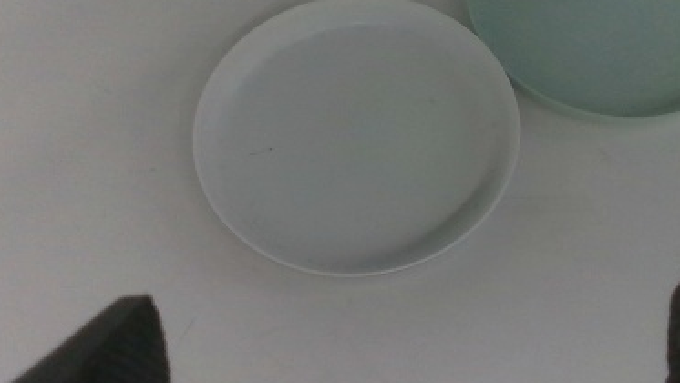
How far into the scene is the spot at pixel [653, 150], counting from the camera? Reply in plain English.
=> Roughly 483mm.
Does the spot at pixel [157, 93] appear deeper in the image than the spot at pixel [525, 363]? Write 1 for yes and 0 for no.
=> 1
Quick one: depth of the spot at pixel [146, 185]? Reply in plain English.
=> Somewhere near 493mm.
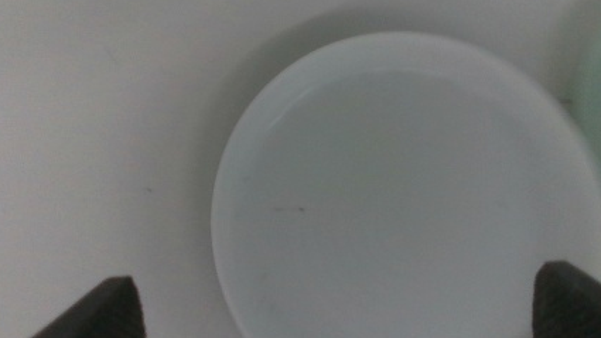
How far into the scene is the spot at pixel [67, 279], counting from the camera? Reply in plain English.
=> Roughly 276mm.
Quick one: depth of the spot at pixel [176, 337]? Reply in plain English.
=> Somewhere near 274mm.
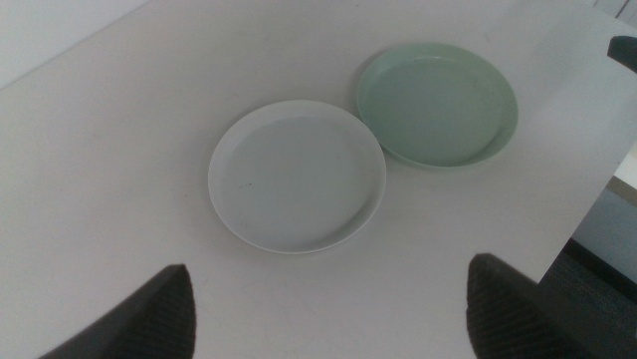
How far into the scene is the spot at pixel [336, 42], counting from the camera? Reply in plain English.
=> Roughly 625mm.
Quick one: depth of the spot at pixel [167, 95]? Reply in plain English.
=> Somewhere near 565mm.
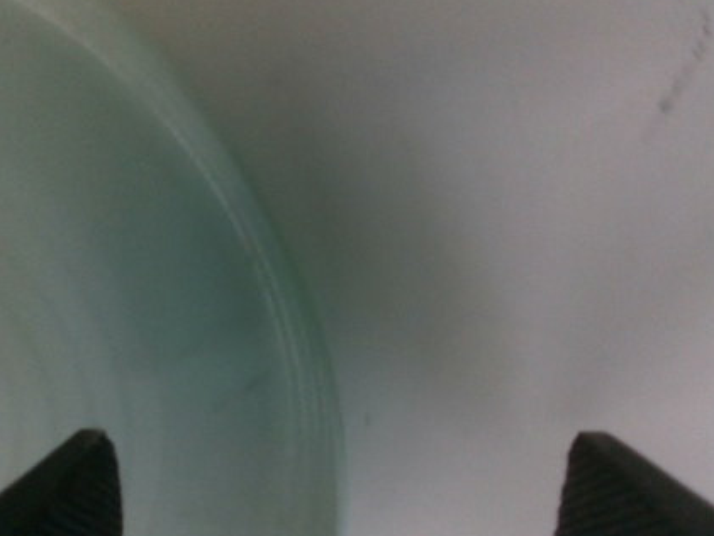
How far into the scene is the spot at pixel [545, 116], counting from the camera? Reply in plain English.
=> Roughly 124mm.
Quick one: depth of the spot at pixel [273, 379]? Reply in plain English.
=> Somewhere near 132mm.
